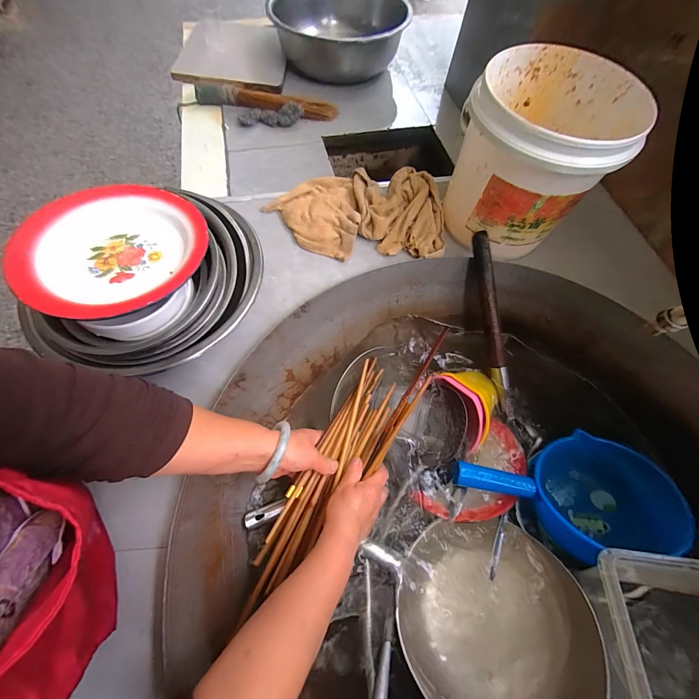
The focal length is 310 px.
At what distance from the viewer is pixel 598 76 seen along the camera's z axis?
42.7 centimetres

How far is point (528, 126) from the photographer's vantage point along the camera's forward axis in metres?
0.361

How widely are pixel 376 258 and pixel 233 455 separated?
1.199 ft

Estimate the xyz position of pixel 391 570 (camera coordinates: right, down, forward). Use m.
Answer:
(0.055, 0.290, 0.406)

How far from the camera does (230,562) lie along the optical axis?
0.376m

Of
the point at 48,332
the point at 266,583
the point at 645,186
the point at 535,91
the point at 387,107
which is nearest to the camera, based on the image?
the point at 48,332

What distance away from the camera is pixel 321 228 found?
0.521m

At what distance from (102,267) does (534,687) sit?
707 millimetres

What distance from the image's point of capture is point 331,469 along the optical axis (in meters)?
0.414

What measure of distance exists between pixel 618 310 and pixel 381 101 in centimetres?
73.6

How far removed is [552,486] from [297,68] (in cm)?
109.5

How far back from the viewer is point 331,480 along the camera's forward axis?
16.52 inches

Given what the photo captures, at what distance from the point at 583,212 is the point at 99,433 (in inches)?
30.34

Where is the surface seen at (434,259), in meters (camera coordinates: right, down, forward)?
(0.138, -0.146, 0.500)

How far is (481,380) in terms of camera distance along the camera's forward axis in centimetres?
53.0

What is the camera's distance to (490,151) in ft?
1.300

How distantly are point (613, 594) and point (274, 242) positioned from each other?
631 millimetres

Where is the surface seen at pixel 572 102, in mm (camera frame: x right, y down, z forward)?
(333, -367, 459)

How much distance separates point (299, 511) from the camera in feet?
1.302

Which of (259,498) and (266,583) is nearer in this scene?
(266,583)

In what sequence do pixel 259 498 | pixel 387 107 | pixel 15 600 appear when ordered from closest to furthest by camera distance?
1. pixel 15 600
2. pixel 259 498
3. pixel 387 107

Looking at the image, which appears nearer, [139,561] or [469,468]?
[139,561]

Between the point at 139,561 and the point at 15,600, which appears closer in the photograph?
the point at 15,600
